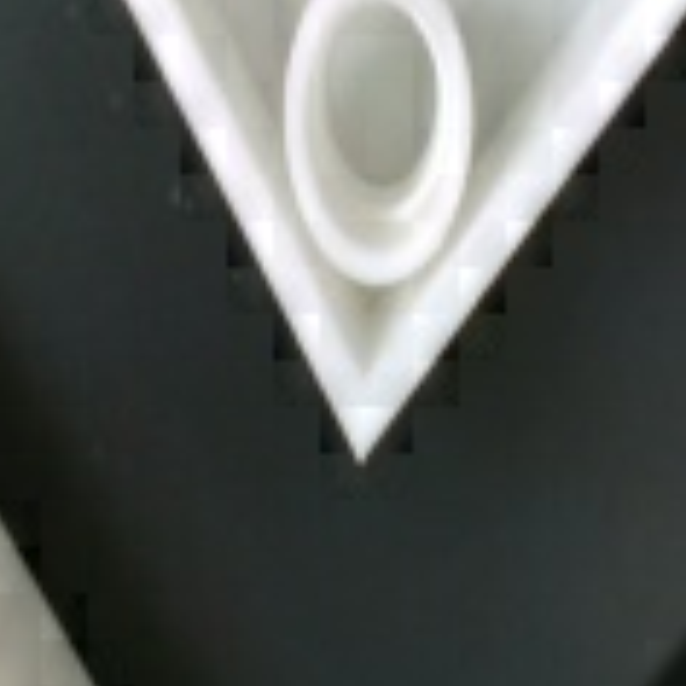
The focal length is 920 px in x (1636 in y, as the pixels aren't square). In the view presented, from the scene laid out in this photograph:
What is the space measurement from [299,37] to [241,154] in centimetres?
1.5

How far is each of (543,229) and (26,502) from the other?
0.371 feet

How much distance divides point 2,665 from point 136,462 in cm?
3.4

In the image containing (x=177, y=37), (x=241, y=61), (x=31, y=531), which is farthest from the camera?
(x=31, y=531)

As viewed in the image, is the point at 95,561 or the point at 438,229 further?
the point at 95,561

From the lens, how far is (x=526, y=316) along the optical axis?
189mm

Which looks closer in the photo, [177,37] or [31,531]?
[177,37]

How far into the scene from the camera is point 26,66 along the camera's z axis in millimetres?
185

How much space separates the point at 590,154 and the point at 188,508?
9.4cm

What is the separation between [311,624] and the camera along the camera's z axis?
0.664 ft

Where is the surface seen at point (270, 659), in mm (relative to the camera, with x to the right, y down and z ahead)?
(-16, 39, 204)

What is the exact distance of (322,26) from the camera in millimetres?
158

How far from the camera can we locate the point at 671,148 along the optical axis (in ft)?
0.599

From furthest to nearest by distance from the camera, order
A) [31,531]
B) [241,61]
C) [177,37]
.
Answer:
[31,531]
[241,61]
[177,37]

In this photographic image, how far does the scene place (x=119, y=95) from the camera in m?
0.186

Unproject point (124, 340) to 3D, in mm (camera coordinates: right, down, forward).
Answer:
(-45, 0, 193)

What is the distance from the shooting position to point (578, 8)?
178 millimetres

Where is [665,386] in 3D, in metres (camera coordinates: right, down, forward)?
(0.069, 0.005, 0.190)

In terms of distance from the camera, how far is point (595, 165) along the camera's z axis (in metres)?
0.184

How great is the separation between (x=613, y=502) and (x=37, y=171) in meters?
0.125

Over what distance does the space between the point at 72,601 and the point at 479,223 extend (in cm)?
10.2

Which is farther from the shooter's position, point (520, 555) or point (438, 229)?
point (520, 555)

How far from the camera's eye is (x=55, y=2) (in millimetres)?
183
